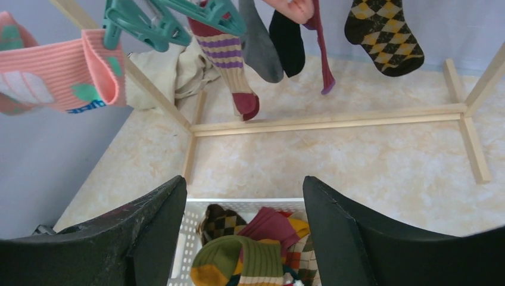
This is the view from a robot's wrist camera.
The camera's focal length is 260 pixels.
Which sideways move, left or right, lines the gripper up with the grey sock @ x=262, y=59? Right.
With the grey sock @ x=262, y=59 as the fixed target, is the white basket @ x=246, y=207 moved down or up in the image? Up.
